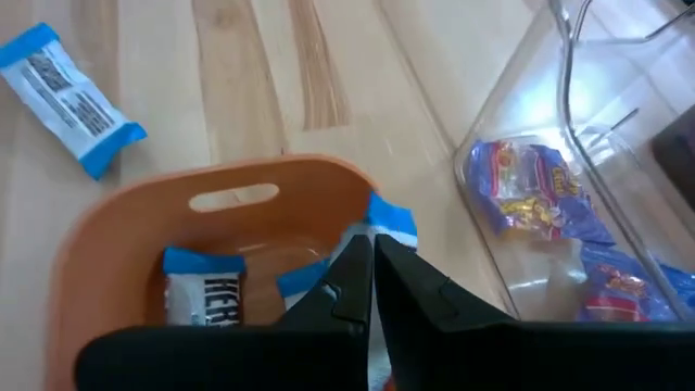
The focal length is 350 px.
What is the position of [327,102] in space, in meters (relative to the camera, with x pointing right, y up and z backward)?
(-0.012, 0.057, -0.222)

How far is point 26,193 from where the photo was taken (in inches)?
6.40

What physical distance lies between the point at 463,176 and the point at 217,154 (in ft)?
0.469

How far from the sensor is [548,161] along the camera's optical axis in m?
0.213

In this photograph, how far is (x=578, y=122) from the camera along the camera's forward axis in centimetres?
25.8

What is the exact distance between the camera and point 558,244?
193mm

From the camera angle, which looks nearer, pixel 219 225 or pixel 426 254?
pixel 219 225

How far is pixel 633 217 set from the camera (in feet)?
0.738

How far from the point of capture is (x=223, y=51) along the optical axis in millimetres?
225

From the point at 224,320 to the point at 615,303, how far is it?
173mm

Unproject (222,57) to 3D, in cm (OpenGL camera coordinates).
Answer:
(-7.9, 8.7, -22.3)

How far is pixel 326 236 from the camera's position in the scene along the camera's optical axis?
0.166 m

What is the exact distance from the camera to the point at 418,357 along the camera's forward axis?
0.067m

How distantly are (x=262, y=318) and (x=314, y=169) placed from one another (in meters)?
0.070

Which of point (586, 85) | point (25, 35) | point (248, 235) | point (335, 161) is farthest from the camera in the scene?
point (586, 85)

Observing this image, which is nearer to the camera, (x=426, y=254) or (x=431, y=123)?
(x=426, y=254)

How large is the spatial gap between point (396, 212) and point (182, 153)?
124mm

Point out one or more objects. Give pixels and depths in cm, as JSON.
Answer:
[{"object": "blue-and-white bar", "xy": [392, 222], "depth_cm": 12.1}, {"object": "small orange tray", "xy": [129, 217], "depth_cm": 11.7}]
